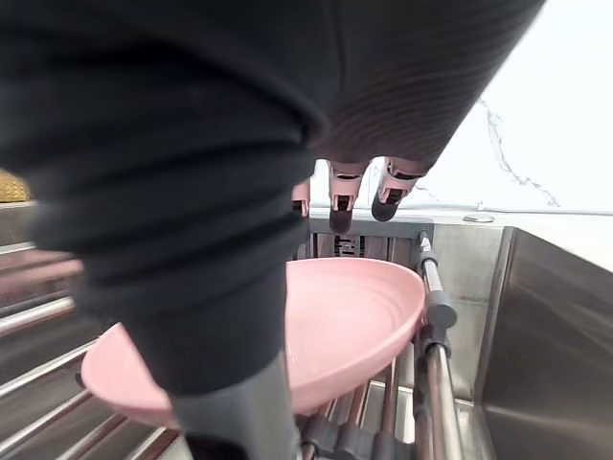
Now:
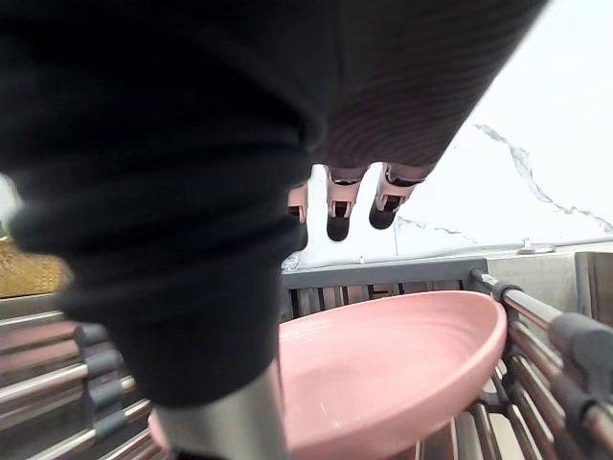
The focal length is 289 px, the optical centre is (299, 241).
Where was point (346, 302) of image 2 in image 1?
[315, 249]
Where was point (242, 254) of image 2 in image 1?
on the gripper
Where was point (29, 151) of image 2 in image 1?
on the gripper
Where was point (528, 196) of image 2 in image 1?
[492, 164]
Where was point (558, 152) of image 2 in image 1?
[530, 125]
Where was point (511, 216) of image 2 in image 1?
[473, 180]
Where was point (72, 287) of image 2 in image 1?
on the gripper
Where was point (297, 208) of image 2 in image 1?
on the gripper
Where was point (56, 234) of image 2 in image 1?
on the gripper
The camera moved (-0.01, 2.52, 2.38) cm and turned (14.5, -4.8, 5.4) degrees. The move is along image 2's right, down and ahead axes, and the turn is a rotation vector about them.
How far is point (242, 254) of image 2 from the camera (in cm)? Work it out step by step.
Match in image 1: it moves with the camera, so can't triangulate
Depth ≈ 5.5 cm
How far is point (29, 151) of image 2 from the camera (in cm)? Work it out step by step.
Match in image 1: it moves with the camera, so can't triangulate
Depth ≈ 4.3 cm
